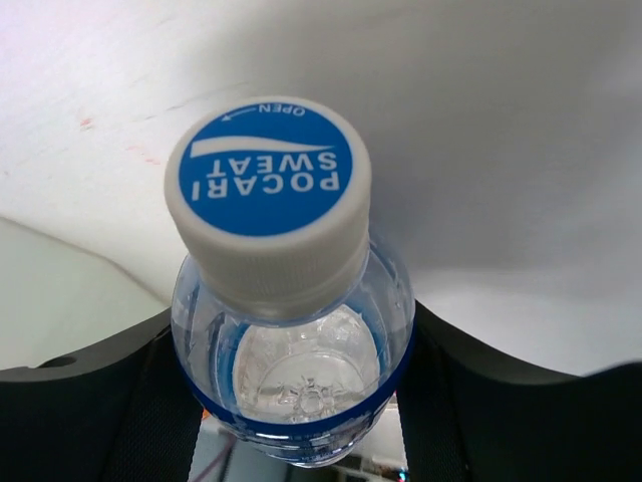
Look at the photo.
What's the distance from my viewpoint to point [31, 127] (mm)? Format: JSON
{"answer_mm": 126}
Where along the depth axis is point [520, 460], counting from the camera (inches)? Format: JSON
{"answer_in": 2.2}
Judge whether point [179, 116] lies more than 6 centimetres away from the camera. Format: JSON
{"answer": true}
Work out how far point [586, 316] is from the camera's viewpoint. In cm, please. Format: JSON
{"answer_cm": 16.2}
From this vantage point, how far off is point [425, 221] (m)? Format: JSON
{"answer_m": 0.129}
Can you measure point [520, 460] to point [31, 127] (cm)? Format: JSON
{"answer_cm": 15.7}
